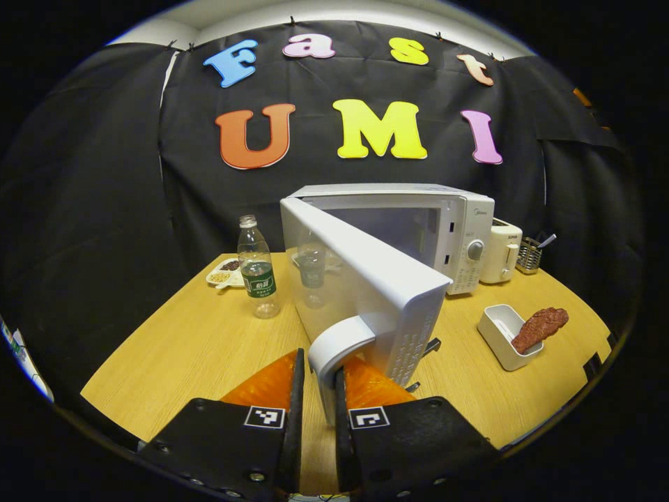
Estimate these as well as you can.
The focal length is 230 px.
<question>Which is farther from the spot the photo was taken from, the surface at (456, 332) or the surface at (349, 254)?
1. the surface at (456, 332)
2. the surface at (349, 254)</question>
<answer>1</answer>
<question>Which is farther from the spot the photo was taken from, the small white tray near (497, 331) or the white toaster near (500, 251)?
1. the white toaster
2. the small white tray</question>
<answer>1</answer>
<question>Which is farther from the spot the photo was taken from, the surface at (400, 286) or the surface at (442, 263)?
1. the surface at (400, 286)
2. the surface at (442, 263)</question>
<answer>2</answer>
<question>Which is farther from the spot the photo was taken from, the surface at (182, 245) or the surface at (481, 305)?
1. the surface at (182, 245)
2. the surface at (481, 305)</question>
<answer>1</answer>
